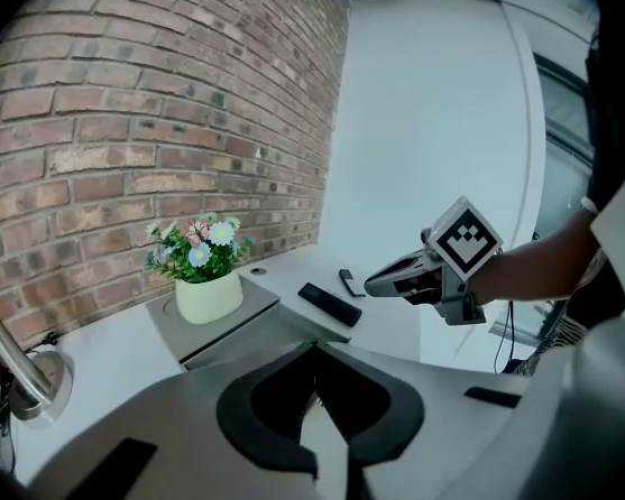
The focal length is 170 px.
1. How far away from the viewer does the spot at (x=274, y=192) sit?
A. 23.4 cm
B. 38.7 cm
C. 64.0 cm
C
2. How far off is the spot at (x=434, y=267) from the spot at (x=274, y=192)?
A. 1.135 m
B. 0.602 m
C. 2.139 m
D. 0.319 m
B
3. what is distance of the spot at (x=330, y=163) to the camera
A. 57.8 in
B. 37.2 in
B
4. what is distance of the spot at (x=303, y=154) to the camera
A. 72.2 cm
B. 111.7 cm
A
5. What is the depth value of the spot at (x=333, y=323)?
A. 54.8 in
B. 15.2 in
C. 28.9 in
B
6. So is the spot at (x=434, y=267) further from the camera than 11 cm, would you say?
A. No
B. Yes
B
